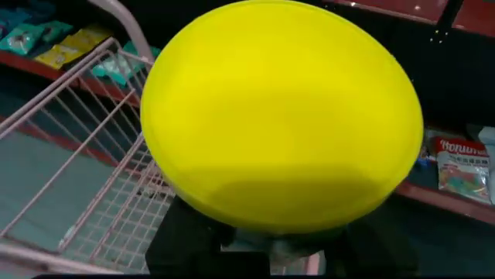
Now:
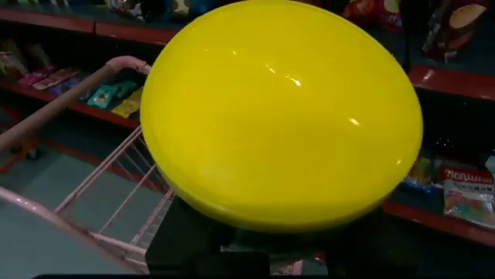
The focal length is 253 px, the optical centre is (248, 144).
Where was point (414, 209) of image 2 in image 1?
[409, 184]
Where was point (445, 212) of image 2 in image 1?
[440, 187]
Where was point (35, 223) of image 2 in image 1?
out of view
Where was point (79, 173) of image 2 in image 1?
out of view
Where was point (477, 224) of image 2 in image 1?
[470, 198]
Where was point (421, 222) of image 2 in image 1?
[414, 197]
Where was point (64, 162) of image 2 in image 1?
out of view
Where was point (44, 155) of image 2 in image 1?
out of view
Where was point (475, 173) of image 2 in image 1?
[470, 145]
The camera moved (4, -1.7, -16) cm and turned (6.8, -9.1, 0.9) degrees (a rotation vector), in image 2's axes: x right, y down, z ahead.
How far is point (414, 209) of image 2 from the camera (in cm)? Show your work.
In image 1: (409, 184)
Lens distortion: small
With the camera's turn undone = (409, 184) rotated by (-6.8, 9.1, -0.9) degrees = (479, 220)
Parallax in x = 479 - 414 = 65 px
Pixels from centre = 479 - 248 = 231 px
Depth = (focal length * move right - pixels from centre * move ahead) / parallax = (253 * 4 - 231 * (-16)) / 65 = (1012 - (-3696)) / 65 = 4708 / 65 = 72.4 cm
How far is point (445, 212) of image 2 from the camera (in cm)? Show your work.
In image 1: (440, 187)
Lens distortion: small
With the camera's turn undone = (440, 187) rotated by (-6.8, 9.1, -0.9) degrees = (521, 224)
Parallax in x = 521 - 445 = 76 px
Pixels from centre = 521 - 248 = 273 px
Depth = (focal length * move right - pixels from centre * move ahead) / parallax = (253 * 4 - 273 * (-16)) / 76 = (1012 - (-4368)) / 76 = 5380 / 76 = 70.8 cm
